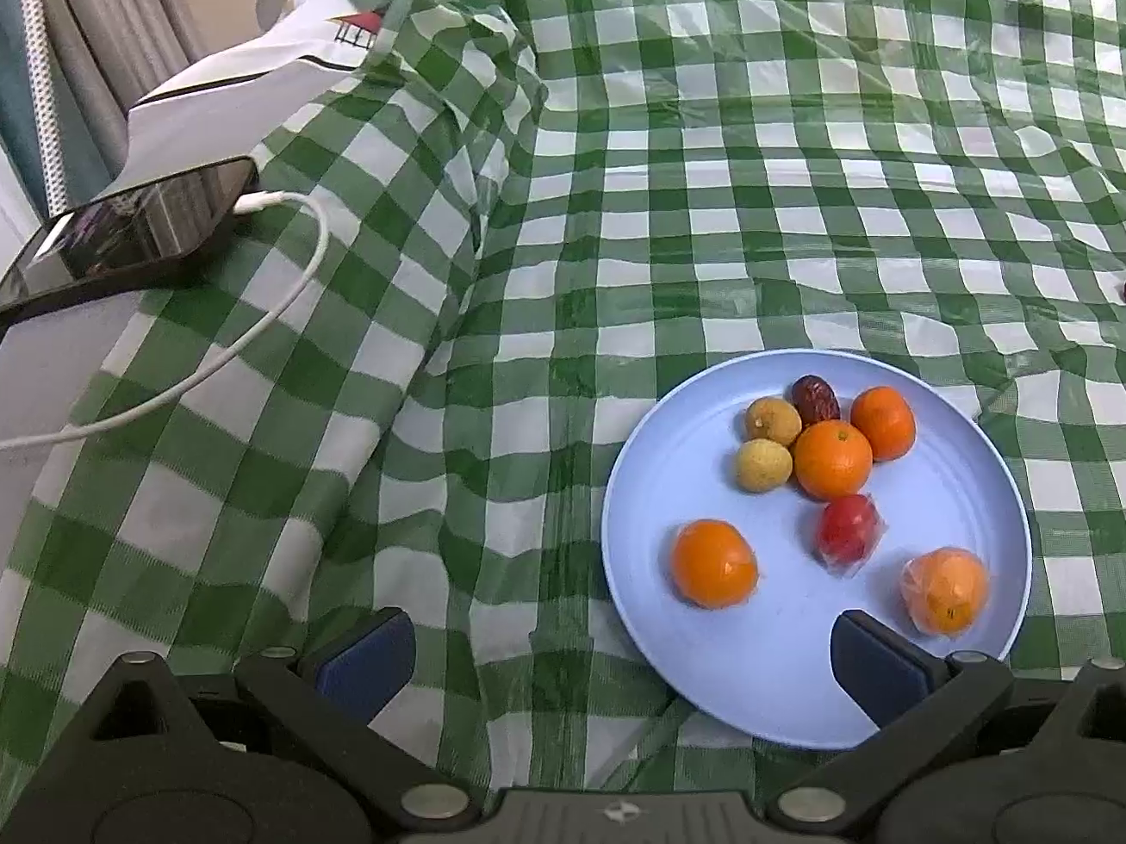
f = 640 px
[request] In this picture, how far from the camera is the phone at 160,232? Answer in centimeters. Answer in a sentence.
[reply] Relative to the camera, the phone at 160,232 sits at a depth of 21.2 cm.
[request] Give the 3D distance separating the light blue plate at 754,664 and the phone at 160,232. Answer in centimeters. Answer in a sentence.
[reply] In the real scene, the light blue plate at 754,664 and the phone at 160,232 are separated by 32.2 cm, point to point.
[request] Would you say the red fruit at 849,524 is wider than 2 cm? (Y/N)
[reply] Y.
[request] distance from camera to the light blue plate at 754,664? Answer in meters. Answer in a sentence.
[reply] The light blue plate at 754,664 lies at roughly 0.259 m from the camera.
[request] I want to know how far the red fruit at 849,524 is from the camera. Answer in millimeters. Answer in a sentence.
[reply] The distance between the lens and the red fruit at 849,524 is 263 mm.
